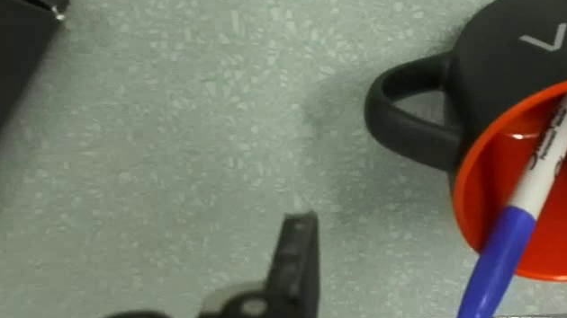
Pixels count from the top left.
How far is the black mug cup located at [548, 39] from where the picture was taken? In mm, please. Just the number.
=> 204
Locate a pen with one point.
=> [493, 272]
